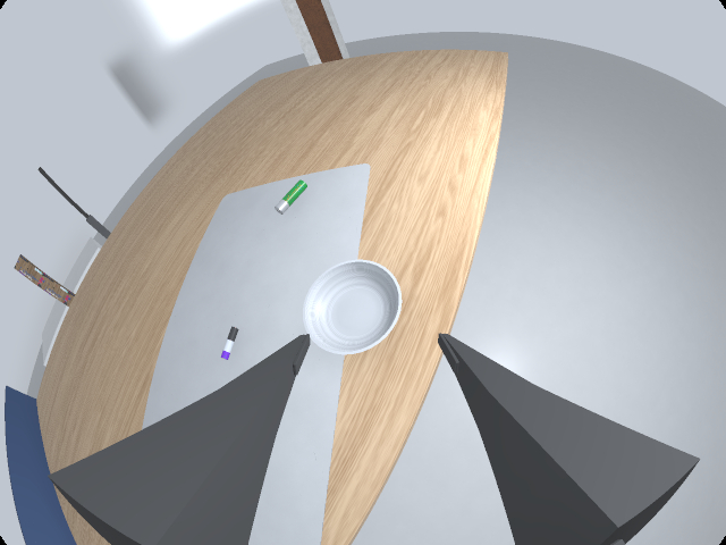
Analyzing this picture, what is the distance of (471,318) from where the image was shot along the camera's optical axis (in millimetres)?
863

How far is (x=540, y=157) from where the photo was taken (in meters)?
1.14

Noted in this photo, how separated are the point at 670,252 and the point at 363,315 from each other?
140.9 cm

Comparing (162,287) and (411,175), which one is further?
(162,287)

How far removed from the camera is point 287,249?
391 mm

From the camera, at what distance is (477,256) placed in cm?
97.4

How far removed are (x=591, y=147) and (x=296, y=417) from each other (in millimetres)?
1810

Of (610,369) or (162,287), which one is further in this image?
(610,369)

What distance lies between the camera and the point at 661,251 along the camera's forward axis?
701 mm

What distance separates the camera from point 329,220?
39.7 cm

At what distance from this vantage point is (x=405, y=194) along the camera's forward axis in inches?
15.15

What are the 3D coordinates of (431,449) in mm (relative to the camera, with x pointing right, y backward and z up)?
(201, -687, -516)

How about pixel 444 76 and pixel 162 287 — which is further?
pixel 444 76

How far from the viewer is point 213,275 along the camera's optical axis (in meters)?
0.41

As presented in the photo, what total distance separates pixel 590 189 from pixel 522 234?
50.9cm

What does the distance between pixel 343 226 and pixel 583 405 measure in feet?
2.86

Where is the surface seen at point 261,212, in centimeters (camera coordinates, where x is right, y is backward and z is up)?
(-17.8, -45.9, 10.4)
